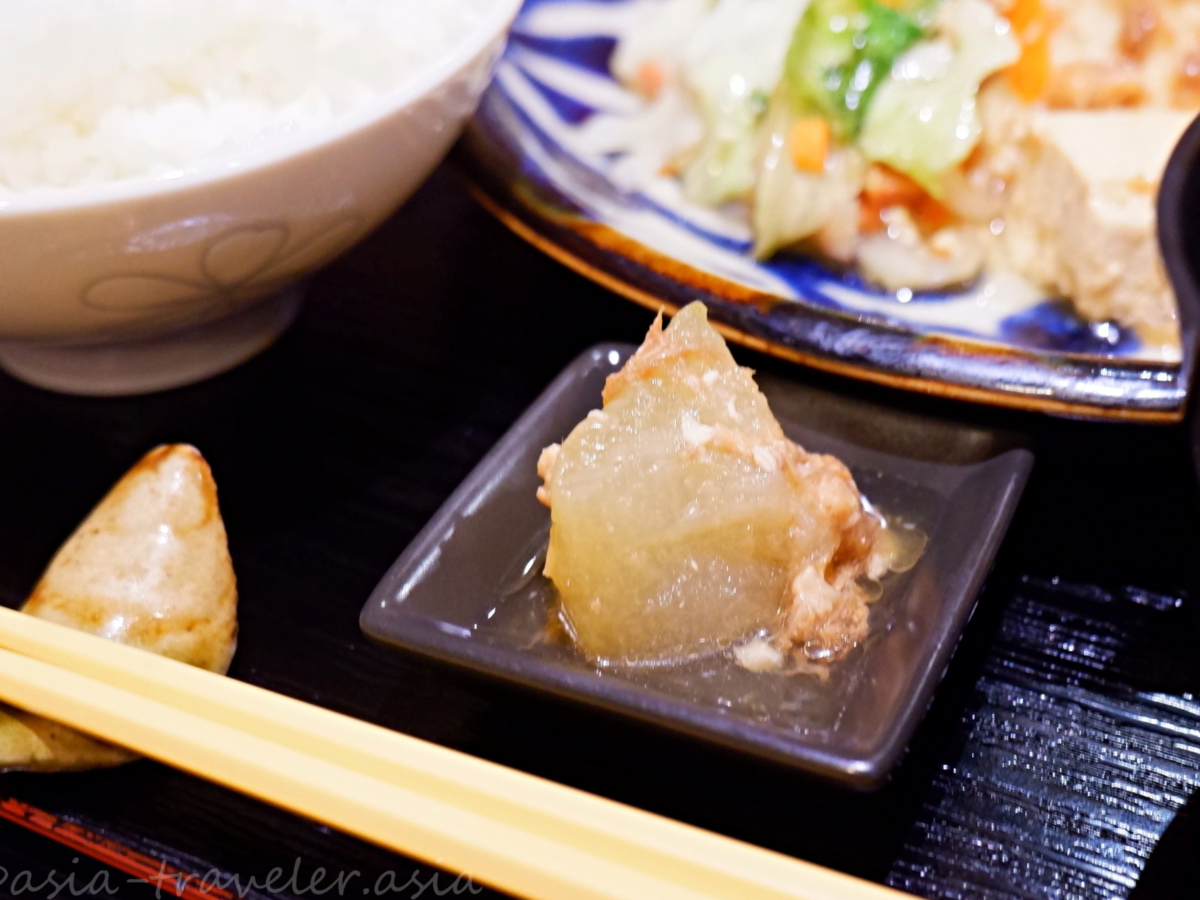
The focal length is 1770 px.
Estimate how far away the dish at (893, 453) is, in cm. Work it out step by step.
Endpoints: (468, 473), (966, 621)
Real size ~ 6.7 cm
Size in the image = sqrt((966 - 468)**2 + (621 - 473)**2) = 520 px
Distance = focal length * real size / size in the image = 1770 * 6.7 / 520 = 22.8 cm
